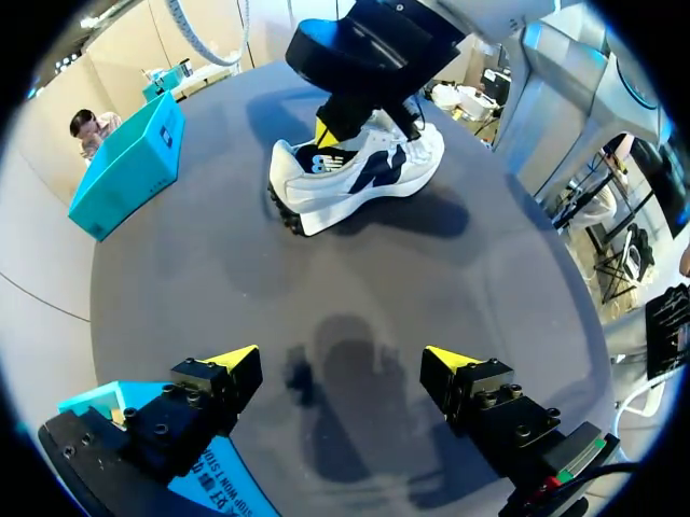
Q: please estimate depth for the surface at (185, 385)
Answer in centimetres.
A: about 5.6 cm
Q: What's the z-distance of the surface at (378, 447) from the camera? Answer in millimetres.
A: about 194 mm
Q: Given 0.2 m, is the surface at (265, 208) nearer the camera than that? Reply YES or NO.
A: NO
